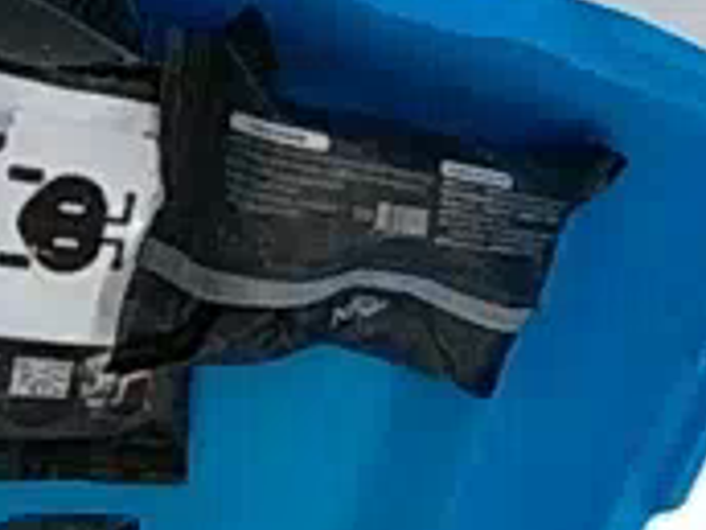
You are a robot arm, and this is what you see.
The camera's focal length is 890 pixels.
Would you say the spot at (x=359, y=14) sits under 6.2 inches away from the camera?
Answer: No.
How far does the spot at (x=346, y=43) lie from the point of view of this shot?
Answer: 9.2 inches.
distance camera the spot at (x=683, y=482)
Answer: 9.4 inches.
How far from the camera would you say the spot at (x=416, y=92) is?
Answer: 9.9 inches.
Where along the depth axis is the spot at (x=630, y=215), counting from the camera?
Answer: 10.0 inches.
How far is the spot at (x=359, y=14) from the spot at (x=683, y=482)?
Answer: 6.0 inches.
